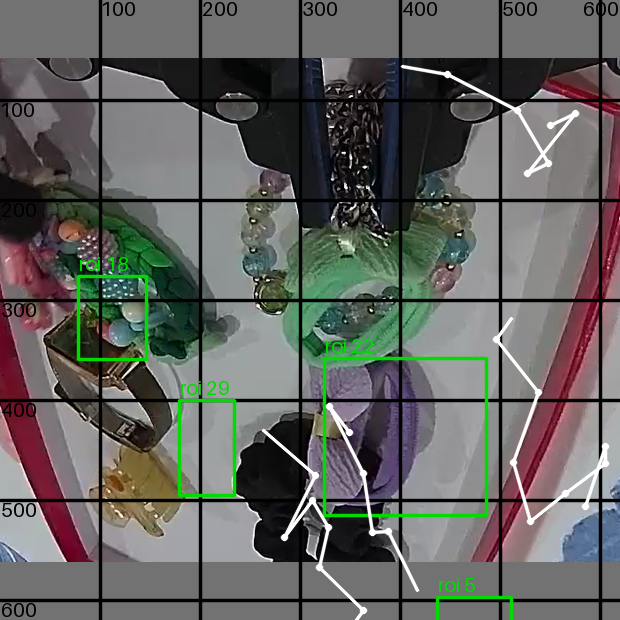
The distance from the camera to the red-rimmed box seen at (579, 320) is 0.113m.
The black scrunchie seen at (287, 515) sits 0.194m from the camera.
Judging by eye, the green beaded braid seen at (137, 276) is 0.172m from the camera.
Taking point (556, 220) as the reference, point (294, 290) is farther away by 0.029m.
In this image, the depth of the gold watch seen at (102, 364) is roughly 0.189m.
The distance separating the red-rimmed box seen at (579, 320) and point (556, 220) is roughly 0.025m.
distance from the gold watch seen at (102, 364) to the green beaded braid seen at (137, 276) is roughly 0.040m
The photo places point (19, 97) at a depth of 0.172m.
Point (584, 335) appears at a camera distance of 0.111m.
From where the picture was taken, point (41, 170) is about 0.171m away.
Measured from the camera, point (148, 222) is 0.176m away.
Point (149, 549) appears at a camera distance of 0.283m.
